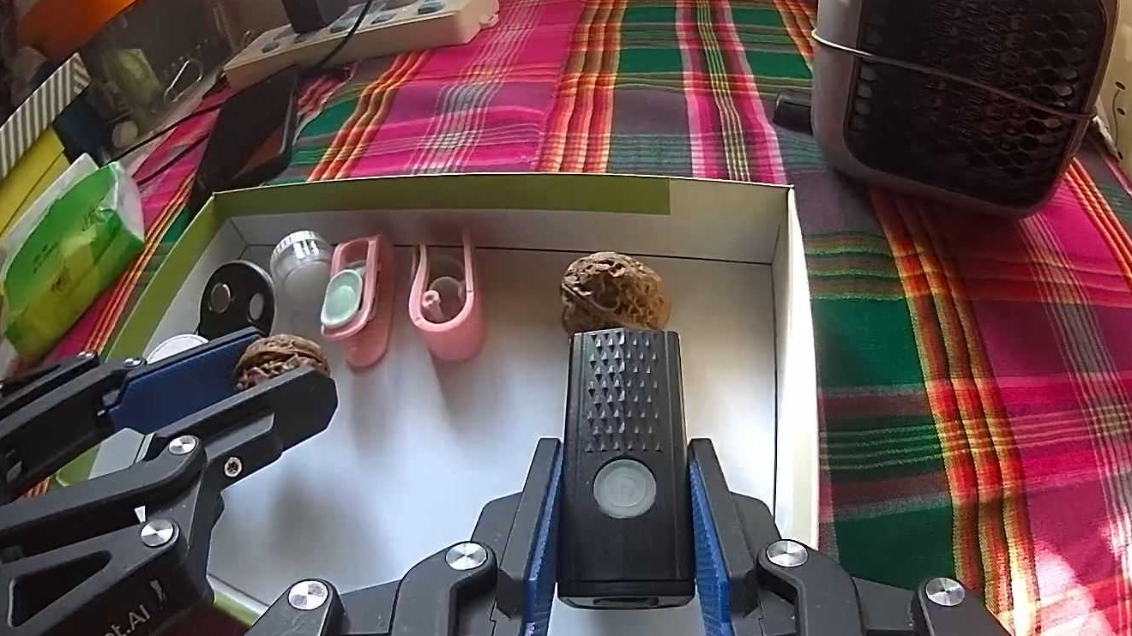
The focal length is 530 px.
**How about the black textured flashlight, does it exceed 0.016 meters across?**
yes

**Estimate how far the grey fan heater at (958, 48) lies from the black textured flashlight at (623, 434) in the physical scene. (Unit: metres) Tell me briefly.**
It's about 0.165 meters.

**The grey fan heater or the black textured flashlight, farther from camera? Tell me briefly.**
Probably the grey fan heater.

